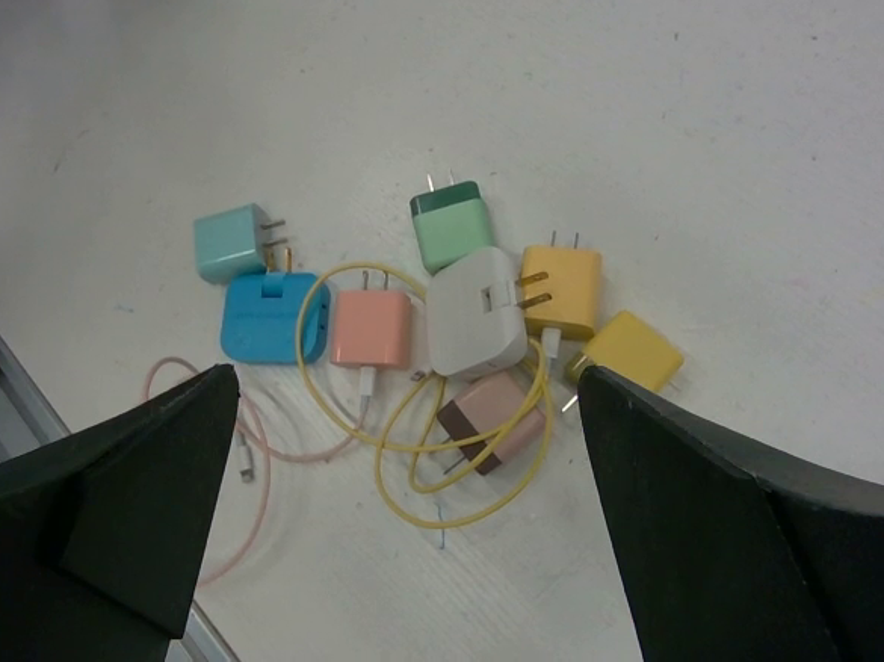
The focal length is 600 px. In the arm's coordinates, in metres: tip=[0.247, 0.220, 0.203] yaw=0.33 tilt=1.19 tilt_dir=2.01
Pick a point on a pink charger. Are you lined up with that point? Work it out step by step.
Pink charger: at (372, 318)
Spot straight below the gripper: (492, 435)
Offset right in the picture ≈ -0.065 m
Offset up in the picture ≈ 0.064 m
Picture right, in the arm's axes = (cos(yaw), sin(yaw)) = (cos(0.33), sin(0.33)) = (0.946, 0.324)
Picture up, in the arm's axes = (-sin(yaw), cos(yaw)) = (-0.324, 0.946)
Move = offset right × picture right + offset up × picture up = -0.065 × (0.946, 0.324) + 0.064 × (-0.324, 0.946) = (-0.082, 0.039) m
Target = tip + move = (0.247, 0.220) + (-0.082, 0.039) = (0.165, 0.259) m
Length of the move = √((-0.082)² + 0.039²) = 0.091 m
Lined up (within 0.02 m)? 0.091 ≥ 0.02, so no
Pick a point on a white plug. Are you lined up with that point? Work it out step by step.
White plug: at (476, 315)
Spot straight below the gripper: (492, 435)
Offset right in the picture ≈ -0.006 m
Offset up in the picture ≈ 0.060 m
Picture right, in the arm's axes = (cos(yaw), sin(yaw)) = (cos(0.33), sin(0.33)) = (0.946, 0.324)
Picture up, in the arm's axes = (-sin(yaw), cos(yaw)) = (-0.324, 0.946)
Move = offset right × picture right + offset up × picture up = -0.006 × (0.946, 0.324) + 0.060 × (-0.324, 0.946) = (-0.025, 0.055) m
Target = tip + move = (0.247, 0.220) + (-0.025, 0.055) = (0.222, 0.275) m
Length of the move = √((-0.025)² + 0.055²) = 0.060 m
Lined up (within 0.02 m)? 0.060 ≥ 0.02, so no
